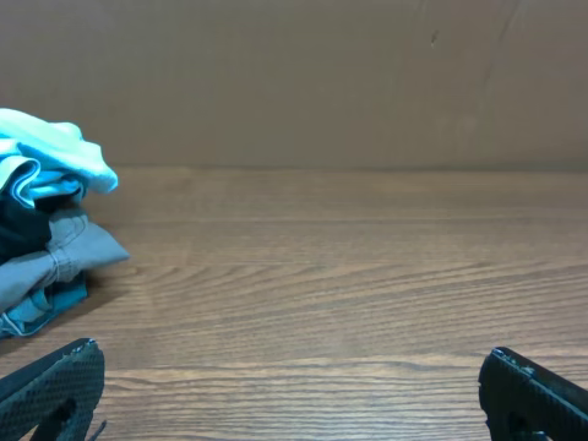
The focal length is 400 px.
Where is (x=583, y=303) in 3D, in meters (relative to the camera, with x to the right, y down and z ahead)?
(0.282, 0.081, 0.383)

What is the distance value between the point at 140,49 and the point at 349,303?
0.399 metres

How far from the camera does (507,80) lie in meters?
0.578

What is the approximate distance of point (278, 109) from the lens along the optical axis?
0.563 meters

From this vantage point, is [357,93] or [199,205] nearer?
[199,205]

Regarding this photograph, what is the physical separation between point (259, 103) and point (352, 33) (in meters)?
0.152

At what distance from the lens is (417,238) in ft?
1.539

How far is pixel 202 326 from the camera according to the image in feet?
1.077

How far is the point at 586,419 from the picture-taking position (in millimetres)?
63

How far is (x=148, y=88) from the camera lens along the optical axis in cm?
52.5

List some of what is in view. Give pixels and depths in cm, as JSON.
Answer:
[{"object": "grey garment", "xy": [18, 288], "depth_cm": 27.2}, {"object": "brown cardboard wall", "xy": [392, 74], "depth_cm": 54.9}]

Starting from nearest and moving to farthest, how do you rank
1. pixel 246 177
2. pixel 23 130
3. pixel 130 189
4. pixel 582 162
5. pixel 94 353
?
1. pixel 94 353
2. pixel 23 130
3. pixel 130 189
4. pixel 246 177
5. pixel 582 162

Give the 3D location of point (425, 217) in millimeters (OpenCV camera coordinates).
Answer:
(170, -4, 513)

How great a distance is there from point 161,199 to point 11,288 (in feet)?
0.834

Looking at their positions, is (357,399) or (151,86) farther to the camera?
(151,86)

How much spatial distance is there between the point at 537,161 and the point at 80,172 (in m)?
0.690

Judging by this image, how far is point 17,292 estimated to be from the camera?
272 millimetres

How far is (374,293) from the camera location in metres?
0.378
